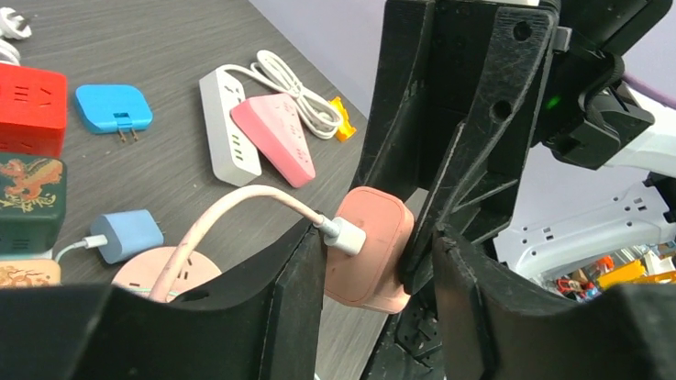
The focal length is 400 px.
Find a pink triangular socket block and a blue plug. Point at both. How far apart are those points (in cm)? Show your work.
Pink triangular socket block: at (266, 117), depth ~ 51.1 cm
Blue plug: at (115, 109), depth ~ 42.9 cm
Difference in the image plane ~ 14.1 cm
Depth difference = 51.1 - 42.9 = 8.2 cm
Distance = sqrt(difference in the image plane**2 + depth difference**2) = sqrt(14.1**2 + 8.2**2) = 16.3 cm
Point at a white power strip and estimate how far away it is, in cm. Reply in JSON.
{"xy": [236, 164], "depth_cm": 45.9}
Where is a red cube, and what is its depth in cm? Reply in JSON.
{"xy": [33, 88], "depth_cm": 31.6}
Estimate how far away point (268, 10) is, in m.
0.780
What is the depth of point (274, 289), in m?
0.079
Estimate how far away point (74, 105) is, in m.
0.421
